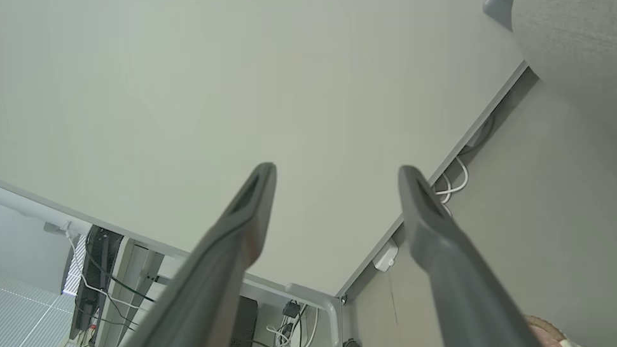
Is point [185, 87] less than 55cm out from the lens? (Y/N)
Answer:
N.
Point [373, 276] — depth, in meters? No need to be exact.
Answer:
1.04m.
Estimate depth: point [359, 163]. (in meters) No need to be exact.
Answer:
0.80m.
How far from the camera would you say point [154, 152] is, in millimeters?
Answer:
805mm.
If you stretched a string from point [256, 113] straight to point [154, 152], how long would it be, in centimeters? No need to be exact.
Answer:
28cm.
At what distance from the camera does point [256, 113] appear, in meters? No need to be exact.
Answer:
0.74m.
